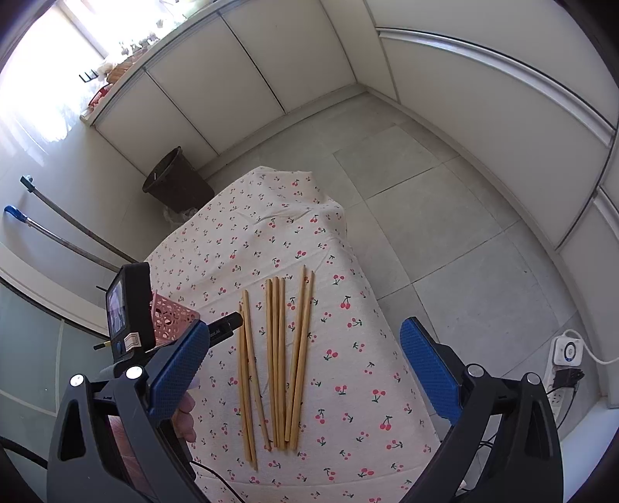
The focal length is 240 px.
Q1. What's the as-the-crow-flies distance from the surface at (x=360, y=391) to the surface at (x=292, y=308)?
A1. That's roughly 142 mm.

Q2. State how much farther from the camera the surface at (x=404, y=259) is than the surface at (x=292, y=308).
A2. Looks like 234 mm.

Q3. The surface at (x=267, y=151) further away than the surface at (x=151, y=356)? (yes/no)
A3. Yes.

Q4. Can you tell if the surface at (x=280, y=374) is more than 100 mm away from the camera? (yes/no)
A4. Yes.

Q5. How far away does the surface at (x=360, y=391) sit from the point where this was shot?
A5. Depth: 226 mm.

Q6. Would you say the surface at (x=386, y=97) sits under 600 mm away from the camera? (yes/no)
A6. No.

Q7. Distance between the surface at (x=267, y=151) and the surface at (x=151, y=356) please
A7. I get 1102 mm.

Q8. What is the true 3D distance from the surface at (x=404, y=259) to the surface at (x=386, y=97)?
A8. Around 744 mm.

